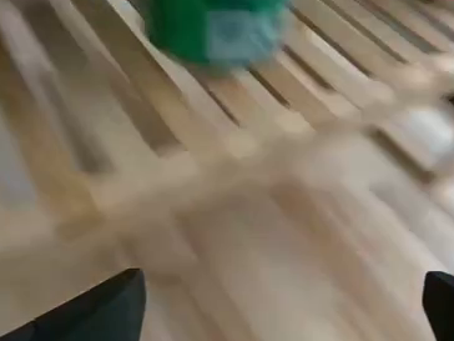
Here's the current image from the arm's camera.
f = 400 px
**Which one are the fingertips closer to: the green can at column 215, row 23 or the shelf slats at column 225, row 116?**
The shelf slats.

